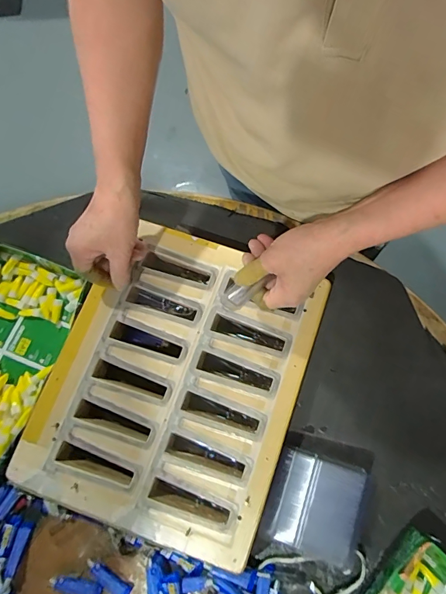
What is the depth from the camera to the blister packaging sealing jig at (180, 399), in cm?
47.8
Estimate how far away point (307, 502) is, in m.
0.427
